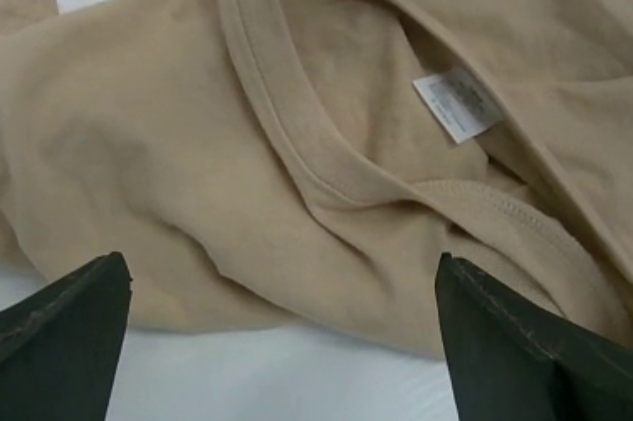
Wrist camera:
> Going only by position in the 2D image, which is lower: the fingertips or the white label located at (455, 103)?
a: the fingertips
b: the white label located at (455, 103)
a
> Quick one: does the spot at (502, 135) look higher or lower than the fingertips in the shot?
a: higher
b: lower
a
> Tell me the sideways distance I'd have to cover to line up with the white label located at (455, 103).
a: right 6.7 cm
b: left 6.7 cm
a
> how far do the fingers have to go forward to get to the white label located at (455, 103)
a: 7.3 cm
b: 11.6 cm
b
